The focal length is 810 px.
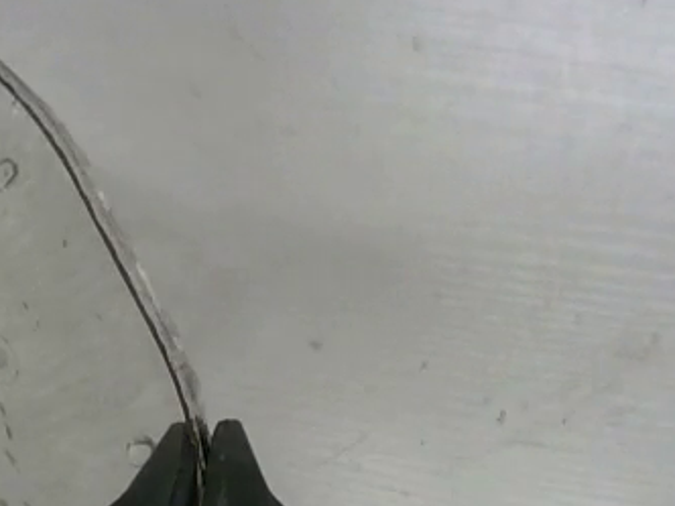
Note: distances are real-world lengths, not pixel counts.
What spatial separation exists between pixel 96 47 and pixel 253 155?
0.186 feet

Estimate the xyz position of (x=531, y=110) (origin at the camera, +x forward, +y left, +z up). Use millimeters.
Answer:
(231, -52, 38)

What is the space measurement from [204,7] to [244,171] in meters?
0.048

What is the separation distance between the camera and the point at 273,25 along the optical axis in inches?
9.20

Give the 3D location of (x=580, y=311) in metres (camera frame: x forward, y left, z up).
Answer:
(0.236, -0.068, -0.017)

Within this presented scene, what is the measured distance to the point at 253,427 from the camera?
9.73 inches

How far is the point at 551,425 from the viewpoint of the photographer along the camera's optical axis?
240 millimetres

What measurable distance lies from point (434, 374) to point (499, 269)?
36 mm

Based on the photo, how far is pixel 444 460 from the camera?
0.244 m

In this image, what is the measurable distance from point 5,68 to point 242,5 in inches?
3.00

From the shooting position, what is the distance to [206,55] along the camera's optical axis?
0.236m

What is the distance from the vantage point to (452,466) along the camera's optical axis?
0.244 m

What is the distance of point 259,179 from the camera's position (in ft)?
0.783

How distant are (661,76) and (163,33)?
0.137 m

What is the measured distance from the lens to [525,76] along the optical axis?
23.1cm

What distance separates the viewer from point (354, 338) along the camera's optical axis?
24.2 cm

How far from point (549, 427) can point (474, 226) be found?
2.49 inches

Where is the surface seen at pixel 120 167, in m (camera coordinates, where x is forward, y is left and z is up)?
(0.241, 0.066, 0.026)
